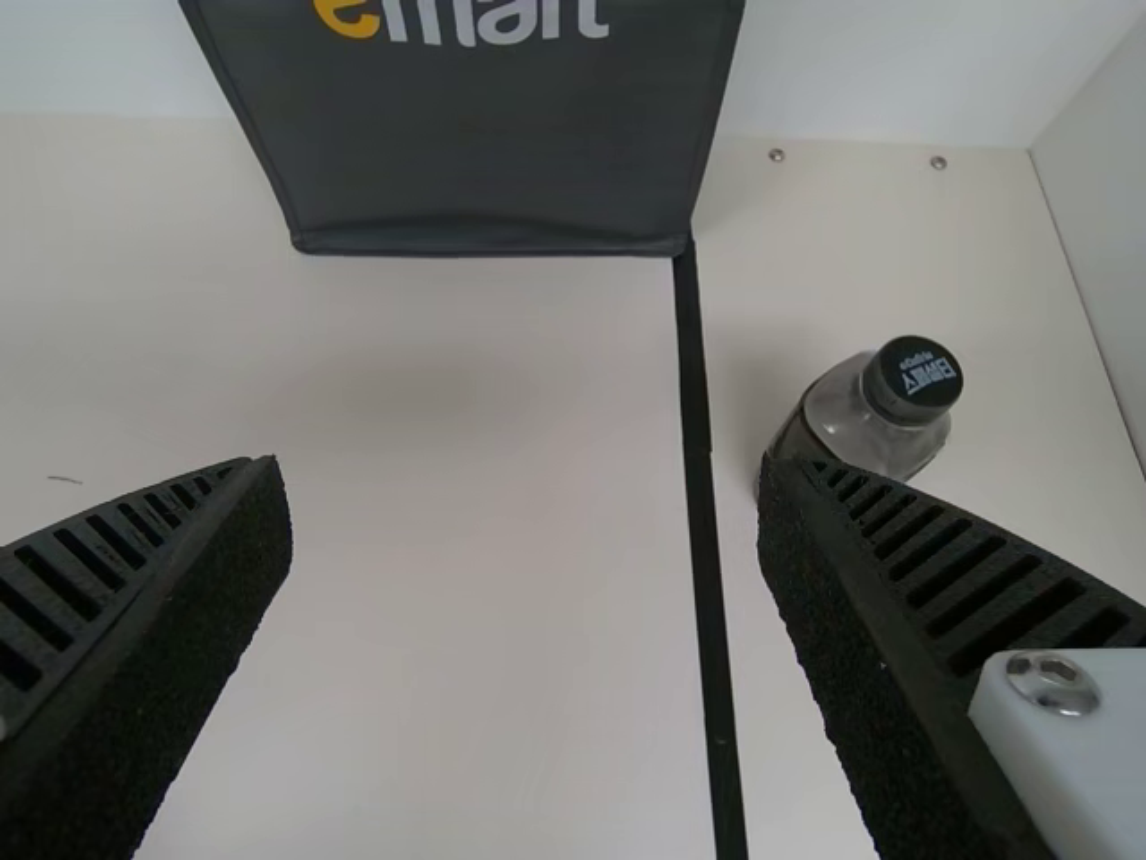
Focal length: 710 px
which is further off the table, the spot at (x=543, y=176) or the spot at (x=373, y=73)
The spot at (x=373, y=73)

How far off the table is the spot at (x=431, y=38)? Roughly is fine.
About 19 centimetres

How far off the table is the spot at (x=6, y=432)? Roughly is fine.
About 0 centimetres

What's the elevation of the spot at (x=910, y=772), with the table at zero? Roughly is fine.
About 36 centimetres

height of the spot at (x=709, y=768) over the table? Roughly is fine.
About 0 centimetres

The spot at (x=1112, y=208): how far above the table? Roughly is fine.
About 5 centimetres

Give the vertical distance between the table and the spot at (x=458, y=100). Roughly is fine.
About 15 centimetres

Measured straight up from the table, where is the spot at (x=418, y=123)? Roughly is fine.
About 13 centimetres

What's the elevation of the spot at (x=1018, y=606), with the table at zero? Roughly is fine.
About 36 centimetres

